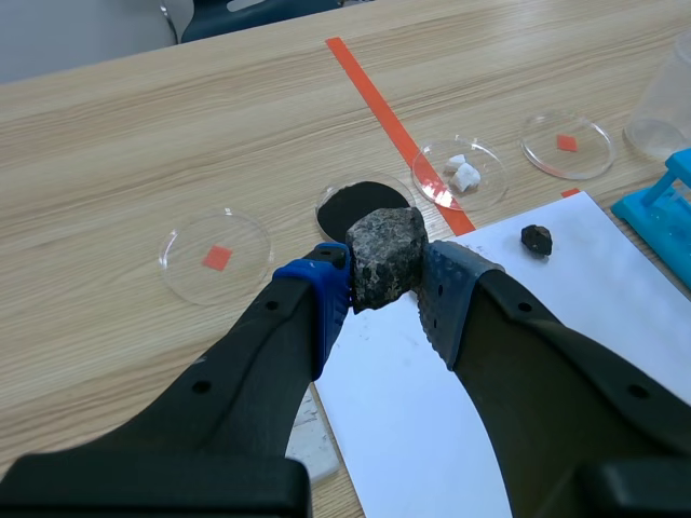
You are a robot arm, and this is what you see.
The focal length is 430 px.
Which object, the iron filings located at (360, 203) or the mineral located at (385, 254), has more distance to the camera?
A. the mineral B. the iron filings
B.
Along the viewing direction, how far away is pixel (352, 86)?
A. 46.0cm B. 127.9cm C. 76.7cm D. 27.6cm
A.
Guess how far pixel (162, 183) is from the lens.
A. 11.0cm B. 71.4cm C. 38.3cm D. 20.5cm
C.
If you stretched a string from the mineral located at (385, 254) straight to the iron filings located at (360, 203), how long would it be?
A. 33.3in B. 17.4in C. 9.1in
C.
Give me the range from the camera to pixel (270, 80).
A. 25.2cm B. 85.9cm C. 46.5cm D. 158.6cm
C.
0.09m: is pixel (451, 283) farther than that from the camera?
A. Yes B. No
A.
